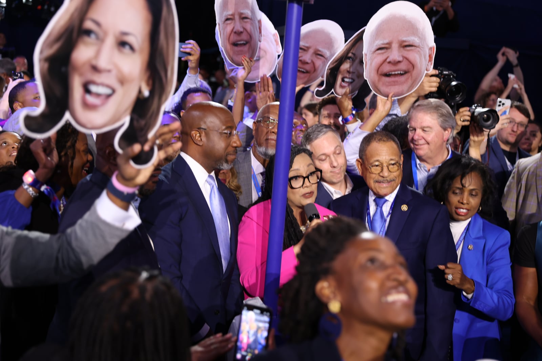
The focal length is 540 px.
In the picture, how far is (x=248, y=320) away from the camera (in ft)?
6.75

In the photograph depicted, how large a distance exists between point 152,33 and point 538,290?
7.92 ft

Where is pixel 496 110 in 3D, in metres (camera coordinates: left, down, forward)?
(-1.92, -0.59, 4.64)

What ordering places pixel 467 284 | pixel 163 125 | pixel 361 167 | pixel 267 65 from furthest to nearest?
pixel 267 65
pixel 361 167
pixel 467 284
pixel 163 125

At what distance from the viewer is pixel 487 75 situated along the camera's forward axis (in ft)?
24.2

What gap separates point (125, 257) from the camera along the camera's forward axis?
2139 millimetres

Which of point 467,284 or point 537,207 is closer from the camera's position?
point 467,284

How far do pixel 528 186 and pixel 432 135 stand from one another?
1.11 m

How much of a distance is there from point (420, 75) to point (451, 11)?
8.42ft

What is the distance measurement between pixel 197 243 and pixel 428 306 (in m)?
1.24

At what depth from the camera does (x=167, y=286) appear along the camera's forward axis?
1.69 m

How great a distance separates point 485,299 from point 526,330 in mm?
324

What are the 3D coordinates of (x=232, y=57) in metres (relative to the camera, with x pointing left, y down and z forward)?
(0.25, -0.79, 3.50)

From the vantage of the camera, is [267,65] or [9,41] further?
[9,41]

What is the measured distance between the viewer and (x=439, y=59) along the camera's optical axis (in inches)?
294

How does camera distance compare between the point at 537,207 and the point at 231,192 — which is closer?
the point at 231,192

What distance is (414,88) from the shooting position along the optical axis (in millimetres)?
3758

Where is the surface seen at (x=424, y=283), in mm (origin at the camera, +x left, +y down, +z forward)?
(-812, 548, 2885)

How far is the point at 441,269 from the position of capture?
9.10 feet

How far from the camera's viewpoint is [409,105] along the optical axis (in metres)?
5.01

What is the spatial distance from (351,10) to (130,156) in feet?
15.4

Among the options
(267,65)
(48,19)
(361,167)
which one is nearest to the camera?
(361,167)

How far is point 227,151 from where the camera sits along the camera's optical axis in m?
3.00
